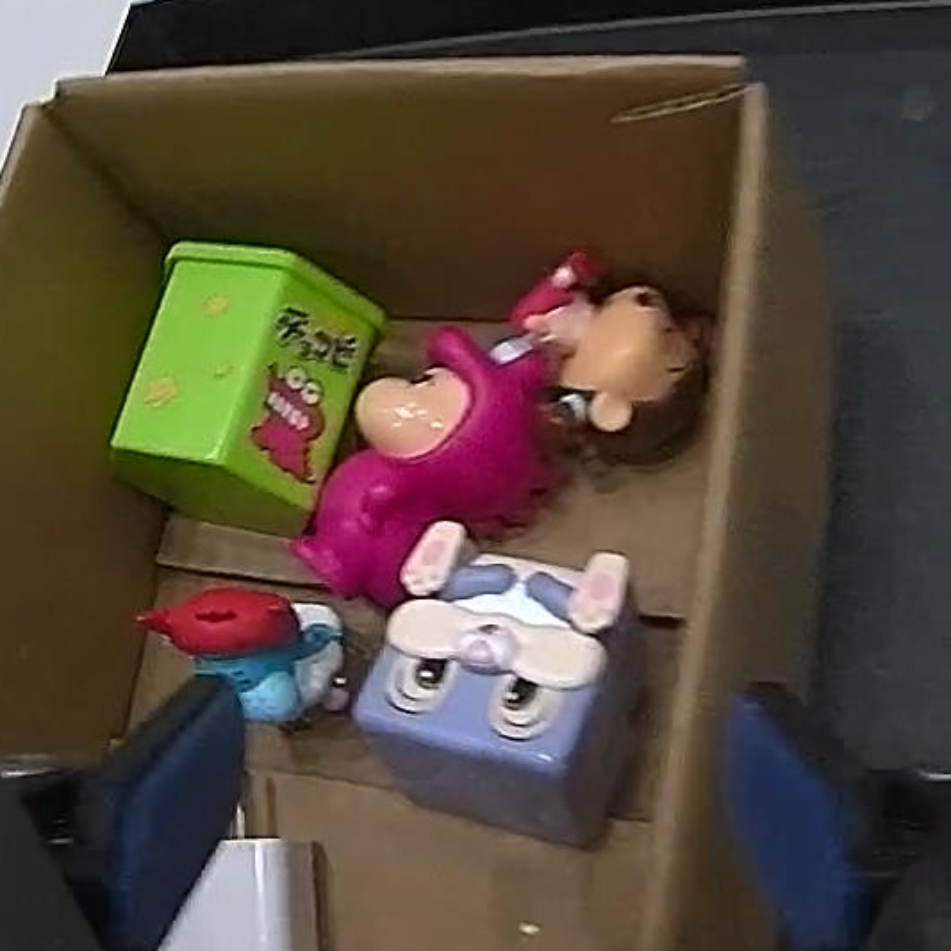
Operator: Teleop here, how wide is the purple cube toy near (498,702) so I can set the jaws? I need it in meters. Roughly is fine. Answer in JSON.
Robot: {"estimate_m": 0.05}
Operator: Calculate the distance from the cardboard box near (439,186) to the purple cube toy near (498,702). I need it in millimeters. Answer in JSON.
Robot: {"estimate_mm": 105}
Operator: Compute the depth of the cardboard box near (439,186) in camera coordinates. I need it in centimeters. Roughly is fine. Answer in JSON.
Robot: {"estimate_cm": 27}
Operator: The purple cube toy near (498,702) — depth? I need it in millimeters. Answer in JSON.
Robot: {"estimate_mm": 239}
